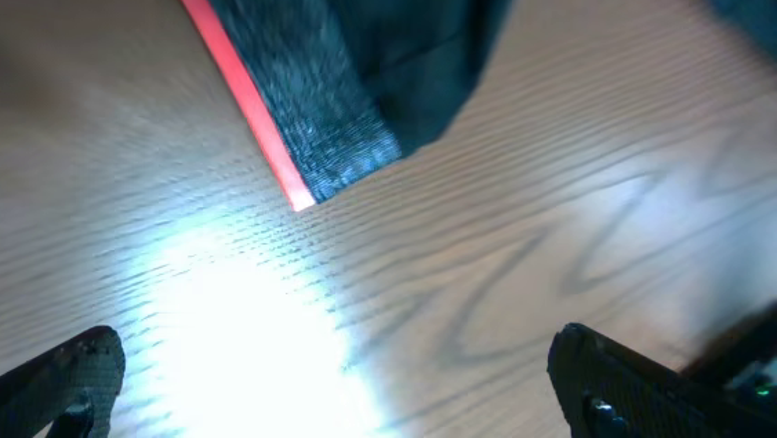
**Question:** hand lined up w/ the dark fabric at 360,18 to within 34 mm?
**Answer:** No.

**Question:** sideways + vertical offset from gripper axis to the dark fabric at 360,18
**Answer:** Aligning the claw with the dark fabric at 360,18 in the gripper frame takes 1.0 cm right and 5.4 cm up.

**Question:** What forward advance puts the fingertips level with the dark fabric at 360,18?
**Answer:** The along-axis distance from the fingertips to the dark fabric at 360,18 works out to 13.1 cm.

